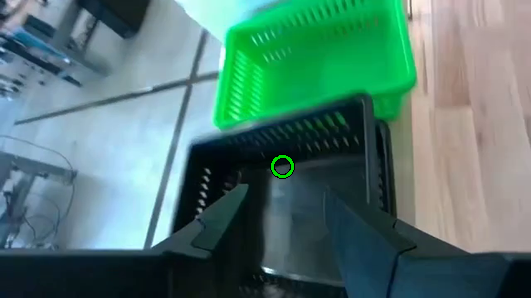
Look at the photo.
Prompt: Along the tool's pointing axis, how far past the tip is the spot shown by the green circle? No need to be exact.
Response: Roughly 13 centimeters.

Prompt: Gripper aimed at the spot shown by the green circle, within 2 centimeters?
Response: No.

